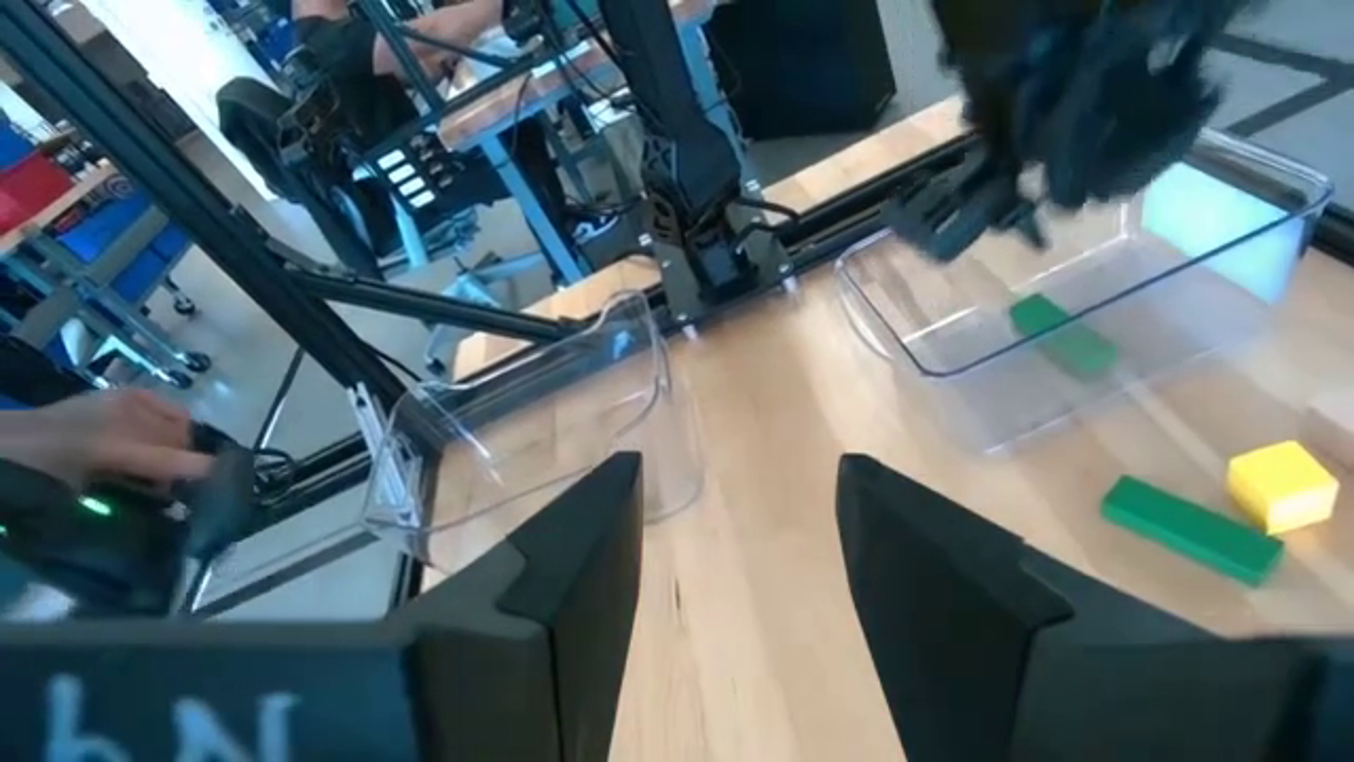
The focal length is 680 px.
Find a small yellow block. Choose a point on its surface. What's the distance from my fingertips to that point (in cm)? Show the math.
Where the fingertips would meet: pixel (738, 489), depth: about 10.9 cm
Small yellow block: pixel (1281, 485), depth: about 32.7 cm
Ahead = object depth - fingertip depth = 32.7 - 10.9 = 21.8 cm
Right of the fingertips: about 28.7 cm
Down from the fingertips: about 3.6 cm
Straight-line distance = sqrt(ahead^2 + right^2 + down^2) = sqrt(21.8^2 + 28.7^2 + 3.6^2) = 36.2 cm
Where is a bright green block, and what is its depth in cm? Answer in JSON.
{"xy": [1139, 506], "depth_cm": 36.2}
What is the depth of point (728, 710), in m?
0.392
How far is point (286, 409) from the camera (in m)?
2.811
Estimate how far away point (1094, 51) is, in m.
0.295
